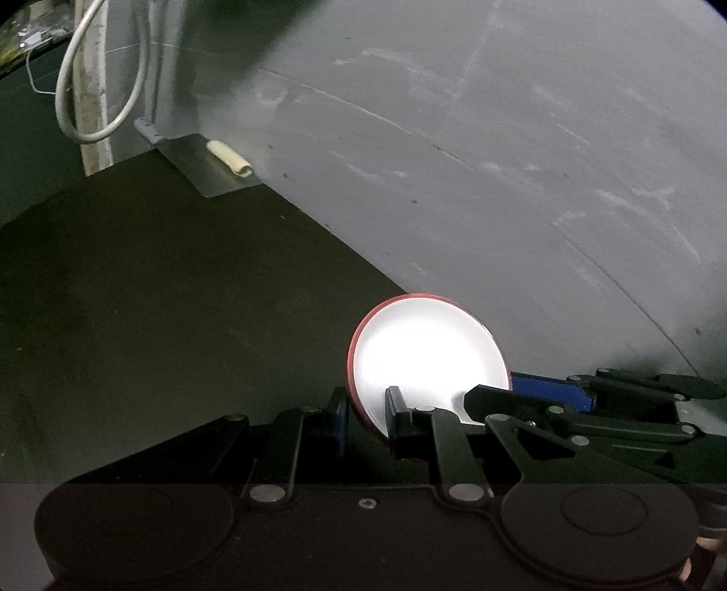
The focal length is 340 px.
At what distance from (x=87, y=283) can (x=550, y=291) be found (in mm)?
415

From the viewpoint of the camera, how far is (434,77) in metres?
0.21

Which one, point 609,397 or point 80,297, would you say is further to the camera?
point 80,297

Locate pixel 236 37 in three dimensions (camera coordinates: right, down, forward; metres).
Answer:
(-0.160, -0.333, 0.287)

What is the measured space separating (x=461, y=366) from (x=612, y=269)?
15.1 centimetres

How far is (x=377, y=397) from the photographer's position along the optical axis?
0.16 m

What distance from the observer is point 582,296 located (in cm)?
23.4

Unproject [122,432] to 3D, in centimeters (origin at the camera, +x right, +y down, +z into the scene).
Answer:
(-17.2, 8.6, 18.1)

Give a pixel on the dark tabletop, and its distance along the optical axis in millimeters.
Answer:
(159,295), 256 millimeters

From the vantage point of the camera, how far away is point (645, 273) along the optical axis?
0.618ft

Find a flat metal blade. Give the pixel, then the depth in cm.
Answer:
(204, 171), 37.3 cm

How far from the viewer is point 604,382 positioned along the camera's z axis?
0.15 meters

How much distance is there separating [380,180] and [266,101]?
0.579 ft

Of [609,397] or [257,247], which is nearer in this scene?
[609,397]

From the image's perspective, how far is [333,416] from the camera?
0.11 meters

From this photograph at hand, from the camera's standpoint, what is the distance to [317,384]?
0.832ft

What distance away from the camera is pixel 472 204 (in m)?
0.26

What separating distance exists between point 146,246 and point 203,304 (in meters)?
0.10

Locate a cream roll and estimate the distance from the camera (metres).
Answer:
[230,156], 0.382 metres

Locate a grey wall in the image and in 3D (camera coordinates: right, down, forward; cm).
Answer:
(500, 159), at (10.0, -11.3, 22.2)

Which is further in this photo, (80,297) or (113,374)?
(80,297)
